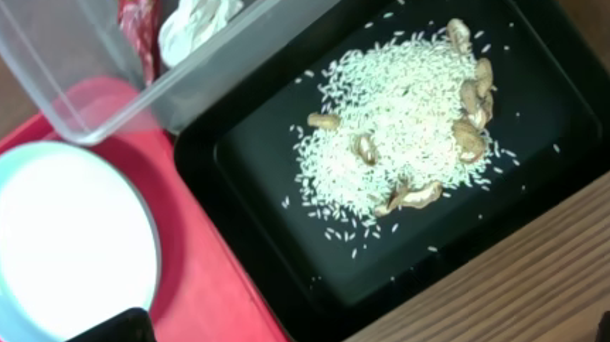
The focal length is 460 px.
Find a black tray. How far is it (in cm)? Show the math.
Pixel: (565, 123)
Opposite edges: (235, 252), (565, 17)
Apparent size = sqrt((565 - 235)^2 + (252 - 17)^2) = 405 px
True size ≈ 27.1 cm
Depth = focal length * true size / apparent size = 460 * 27.1 / 405 = 30.8 cm
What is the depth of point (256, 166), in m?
0.35
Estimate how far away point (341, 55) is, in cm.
33.6
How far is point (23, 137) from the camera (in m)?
0.38
